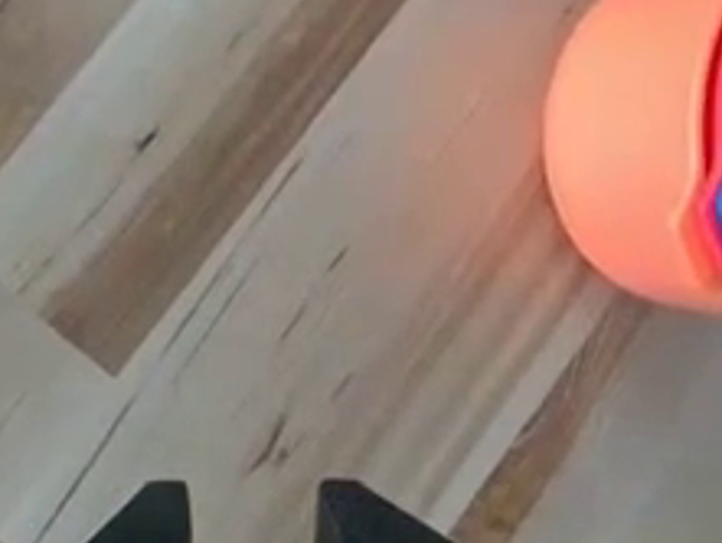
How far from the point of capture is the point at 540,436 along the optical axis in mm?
262

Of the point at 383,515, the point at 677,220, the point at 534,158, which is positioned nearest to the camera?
the point at 383,515

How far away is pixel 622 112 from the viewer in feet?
0.74

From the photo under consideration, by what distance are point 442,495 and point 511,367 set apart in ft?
0.11

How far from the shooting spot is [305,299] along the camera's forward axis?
22.9cm

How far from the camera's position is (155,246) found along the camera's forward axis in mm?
212

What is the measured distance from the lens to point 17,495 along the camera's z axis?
7.87 inches

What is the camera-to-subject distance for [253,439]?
0.738ft

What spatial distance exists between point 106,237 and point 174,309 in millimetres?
21

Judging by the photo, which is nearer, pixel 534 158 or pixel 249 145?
pixel 249 145

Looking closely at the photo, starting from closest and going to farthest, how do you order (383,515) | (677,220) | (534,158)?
(383,515) → (677,220) → (534,158)

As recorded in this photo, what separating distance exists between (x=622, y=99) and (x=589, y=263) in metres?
0.05

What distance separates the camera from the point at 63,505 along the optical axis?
0.20 meters

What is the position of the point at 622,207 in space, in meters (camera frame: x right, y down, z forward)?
(0.051, -0.012, 0.226)

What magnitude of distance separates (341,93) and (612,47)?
0.06 m

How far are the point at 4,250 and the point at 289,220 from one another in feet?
0.20

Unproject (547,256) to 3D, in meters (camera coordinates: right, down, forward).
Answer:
(0.042, -0.003, 0.260)

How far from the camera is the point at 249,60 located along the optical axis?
22.0cm

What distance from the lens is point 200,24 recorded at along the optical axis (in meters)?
0.21

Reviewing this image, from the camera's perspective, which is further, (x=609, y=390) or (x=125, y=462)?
(x=609, y=390)

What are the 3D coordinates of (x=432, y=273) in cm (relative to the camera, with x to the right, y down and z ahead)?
(1.5, 0.1, 24.4)

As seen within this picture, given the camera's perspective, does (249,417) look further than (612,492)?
No

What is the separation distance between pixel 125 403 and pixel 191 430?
0.62 inches
